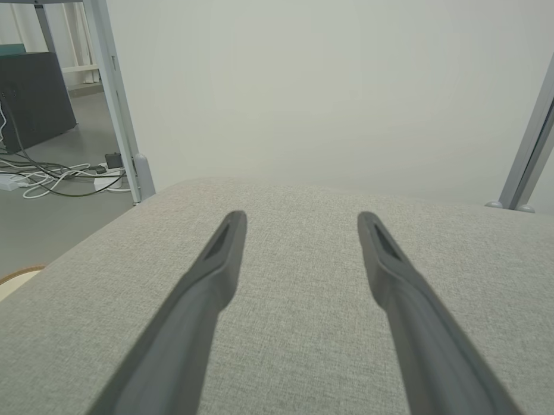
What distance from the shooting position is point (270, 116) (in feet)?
2.41

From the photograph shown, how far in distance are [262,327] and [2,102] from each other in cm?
173.3

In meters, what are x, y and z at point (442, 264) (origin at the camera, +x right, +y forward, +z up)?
(0.160, 0.267, -0.056)

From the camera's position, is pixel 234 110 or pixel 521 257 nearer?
pixel 521 257

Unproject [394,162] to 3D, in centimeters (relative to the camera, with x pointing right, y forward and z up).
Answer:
(28.3, 67.5, 11.0)

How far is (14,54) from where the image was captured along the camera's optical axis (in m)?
1.37

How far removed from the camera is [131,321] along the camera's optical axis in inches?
9.42

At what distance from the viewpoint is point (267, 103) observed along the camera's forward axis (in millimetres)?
721

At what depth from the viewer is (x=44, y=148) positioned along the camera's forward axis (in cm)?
176.0

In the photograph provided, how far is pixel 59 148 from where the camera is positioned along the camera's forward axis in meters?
1.73

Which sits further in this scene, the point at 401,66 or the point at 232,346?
the point at 401,66

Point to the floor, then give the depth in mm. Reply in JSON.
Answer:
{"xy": [34, 229], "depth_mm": 1125}

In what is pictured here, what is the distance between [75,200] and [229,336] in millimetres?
1311

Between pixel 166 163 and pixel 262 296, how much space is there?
789mm

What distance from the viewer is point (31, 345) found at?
0.23 meters

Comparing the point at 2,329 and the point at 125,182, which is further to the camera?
the point at 125,182

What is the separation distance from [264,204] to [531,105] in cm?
58.0

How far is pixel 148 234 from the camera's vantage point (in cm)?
35.0
